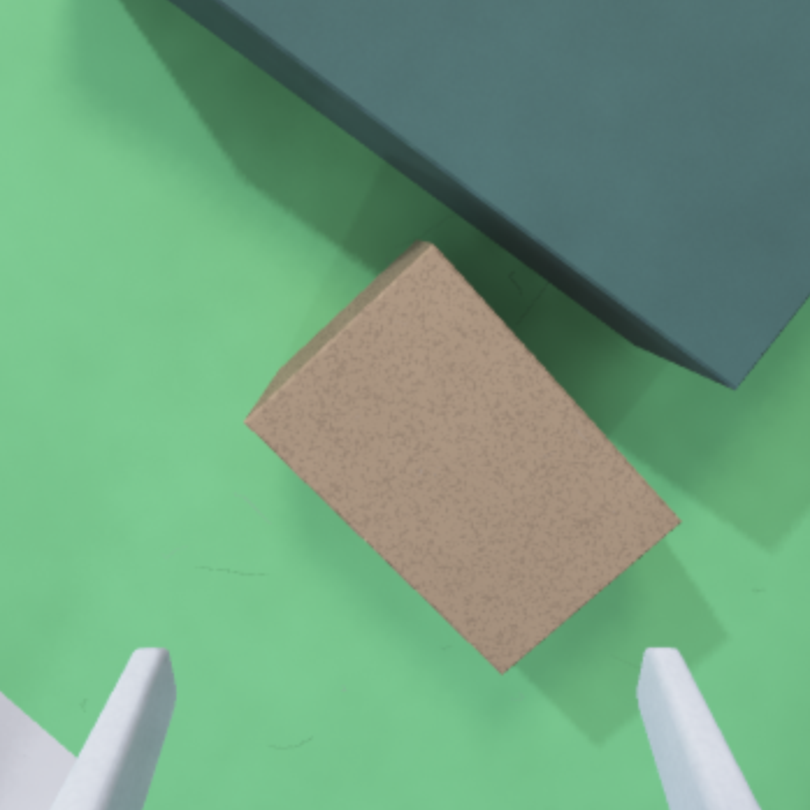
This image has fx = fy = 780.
<question>does the tool need to go right to center on the box at column 460, row 458
Answer yes or no.</question>
<answer>yes</answer>
<question>does the tool need to go right to center on the spot at pixel column 149, row 374
Answer yes or no.</question>
<answer>no</answer>
<question>does the tool need to go right to center on the spot at pixel column 771, row 493
Answer yes or no.</question>
<answer>yes</answer>
<question>How far forward of the tool tip is the box at column 460, row 458, along the tool axis?</question>
<answer>roughly 7.3 cm</answer>
